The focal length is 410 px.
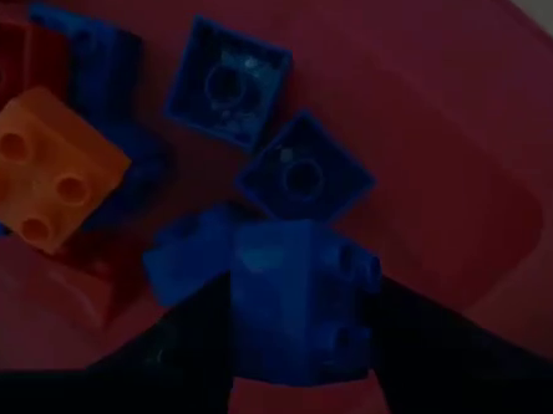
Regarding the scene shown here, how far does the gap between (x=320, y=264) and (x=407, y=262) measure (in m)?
0.080

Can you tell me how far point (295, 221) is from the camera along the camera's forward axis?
0.084 m

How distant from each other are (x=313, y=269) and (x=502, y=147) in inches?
3.87

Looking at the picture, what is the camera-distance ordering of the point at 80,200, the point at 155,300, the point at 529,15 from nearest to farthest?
the point at 80,200 < the point at 529,15 < the point at 155,300

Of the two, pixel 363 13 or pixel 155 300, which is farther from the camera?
pixel 155 300

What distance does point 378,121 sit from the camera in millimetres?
145

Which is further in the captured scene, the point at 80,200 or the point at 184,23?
the point at 184,23

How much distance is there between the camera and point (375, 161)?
14.7cm

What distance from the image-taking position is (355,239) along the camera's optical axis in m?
0.153

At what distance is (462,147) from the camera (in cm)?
14.3

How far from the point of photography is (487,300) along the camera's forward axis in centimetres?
15.2

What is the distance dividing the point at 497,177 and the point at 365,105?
53 millimetres

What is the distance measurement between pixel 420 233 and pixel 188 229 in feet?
0.276

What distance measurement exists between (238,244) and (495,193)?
104 millimetres

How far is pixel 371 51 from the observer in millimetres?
141

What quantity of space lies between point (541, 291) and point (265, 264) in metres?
0.120

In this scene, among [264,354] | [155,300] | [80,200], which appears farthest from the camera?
[155,300]

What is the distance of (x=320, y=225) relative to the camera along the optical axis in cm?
8.6

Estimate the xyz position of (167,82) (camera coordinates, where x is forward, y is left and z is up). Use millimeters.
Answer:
(151, 41, 46)

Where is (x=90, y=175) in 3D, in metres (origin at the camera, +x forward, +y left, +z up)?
(0.104, 0.049, 0.008)

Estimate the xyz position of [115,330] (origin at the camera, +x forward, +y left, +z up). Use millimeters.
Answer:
(170, 69, -53)

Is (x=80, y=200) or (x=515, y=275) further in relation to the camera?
(x=515, y=275)

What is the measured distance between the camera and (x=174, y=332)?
0.068 meters
